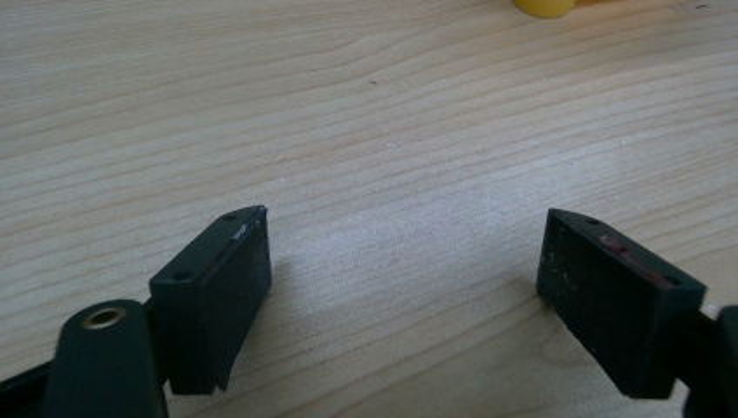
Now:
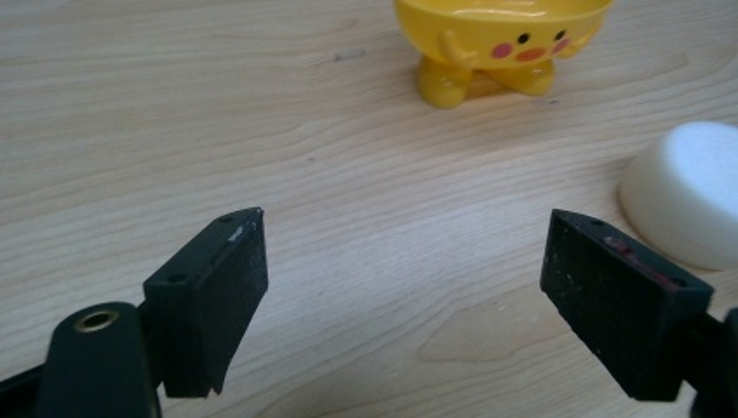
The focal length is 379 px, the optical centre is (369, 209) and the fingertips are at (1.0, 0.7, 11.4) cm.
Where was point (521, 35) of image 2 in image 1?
out of view
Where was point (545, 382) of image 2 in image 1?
out of view
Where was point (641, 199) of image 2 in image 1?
out of view
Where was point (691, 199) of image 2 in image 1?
out of view
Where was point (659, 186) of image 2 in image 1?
out of view
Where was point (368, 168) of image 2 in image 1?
[450, 93]
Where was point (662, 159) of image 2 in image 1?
out of view
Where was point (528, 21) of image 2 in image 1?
out of view
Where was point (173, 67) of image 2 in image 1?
out of view
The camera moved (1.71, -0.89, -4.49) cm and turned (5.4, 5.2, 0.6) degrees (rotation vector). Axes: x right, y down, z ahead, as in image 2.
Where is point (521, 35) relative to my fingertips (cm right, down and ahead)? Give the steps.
Same point in image 1: out of view, so can't triangulate
Depth ≈ 17.9 cm
Right of the camera = (x − centre x) × depth / focal length = (521 − 369) × 17.9 / 379 = 7.2 cm
Down from the camera = (y − centre y) × depth / focal length = (35 − 209) × 17.9 / 379 = -8.2 cm
From the fingertips = (right, down, depth) − fingertips = (7.2, -8.2, 17.9) − (1.0, 0.7, 11.4) = (6.2, -8.9, 6.5) cm
Between the fingers? no
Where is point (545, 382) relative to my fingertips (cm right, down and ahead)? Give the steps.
Same point in image 1: out of view, so can't triangulate
Depth ≈ 13.9 cm
Right of the camera = (x − centre x) × depth / focal length = (545 − 369) × 13.9 / 379 = 6.5 cm
Down from the camera = (y − centre y) × depth / focal length = (382 − 209) × 13.9 / 379 = 6.3 cm
From the fingertips = (right, down, depth) − fingertips = (6.5, 6.3, 13.9) − (1.0, 0.7, 11.4) = (5.5, 5.6, 2.5) cm
Between the fingers? no
